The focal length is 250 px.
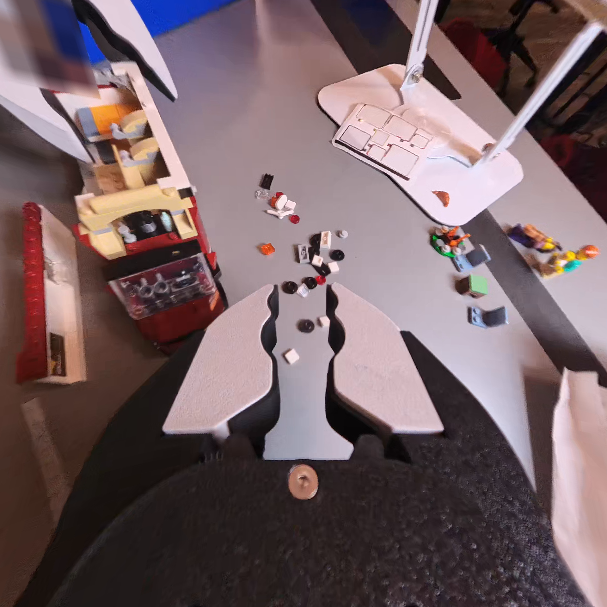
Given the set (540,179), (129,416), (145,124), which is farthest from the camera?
(540,179)

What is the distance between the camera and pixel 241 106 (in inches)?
10.80

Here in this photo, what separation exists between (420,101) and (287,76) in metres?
0.166

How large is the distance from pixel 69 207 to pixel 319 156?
0.226 m

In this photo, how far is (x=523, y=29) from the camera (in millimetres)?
2203

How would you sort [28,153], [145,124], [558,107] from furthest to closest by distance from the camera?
[558,107], [28,153], [145,124]

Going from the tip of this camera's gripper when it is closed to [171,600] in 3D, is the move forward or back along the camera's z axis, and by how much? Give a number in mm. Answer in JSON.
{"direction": "back", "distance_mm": 107}

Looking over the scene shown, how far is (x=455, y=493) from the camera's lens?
0.158ft

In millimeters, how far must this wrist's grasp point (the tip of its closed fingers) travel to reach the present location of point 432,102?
341

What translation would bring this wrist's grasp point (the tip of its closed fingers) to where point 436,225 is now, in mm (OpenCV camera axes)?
(136, -71, 114)

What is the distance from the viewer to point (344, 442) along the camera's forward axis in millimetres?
174

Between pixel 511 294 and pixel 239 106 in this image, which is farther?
pixel 239 106

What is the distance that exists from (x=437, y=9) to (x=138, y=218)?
2647mm

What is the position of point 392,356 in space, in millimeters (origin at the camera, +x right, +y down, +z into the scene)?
(29, 17, 84)

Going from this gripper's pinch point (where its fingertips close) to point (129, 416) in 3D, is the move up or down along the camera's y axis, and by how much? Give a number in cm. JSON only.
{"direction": "down", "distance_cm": 3.7}

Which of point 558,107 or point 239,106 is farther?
point 558,107

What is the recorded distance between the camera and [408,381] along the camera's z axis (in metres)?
0.075

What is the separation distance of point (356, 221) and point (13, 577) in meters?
0.313

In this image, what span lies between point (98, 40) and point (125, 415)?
0.277 m

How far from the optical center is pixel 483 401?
0.656 ft

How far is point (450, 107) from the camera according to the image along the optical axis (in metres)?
0.325

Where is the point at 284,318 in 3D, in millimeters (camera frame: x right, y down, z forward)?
(-15, 12, 198)

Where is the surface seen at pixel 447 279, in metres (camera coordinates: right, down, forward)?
(0.134, -0.022, 0.236)

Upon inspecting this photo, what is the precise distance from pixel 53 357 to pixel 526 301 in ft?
1.211

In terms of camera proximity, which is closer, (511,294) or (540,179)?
(511,294)

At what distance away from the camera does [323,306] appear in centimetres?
20.7

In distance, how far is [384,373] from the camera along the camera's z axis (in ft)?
0.254
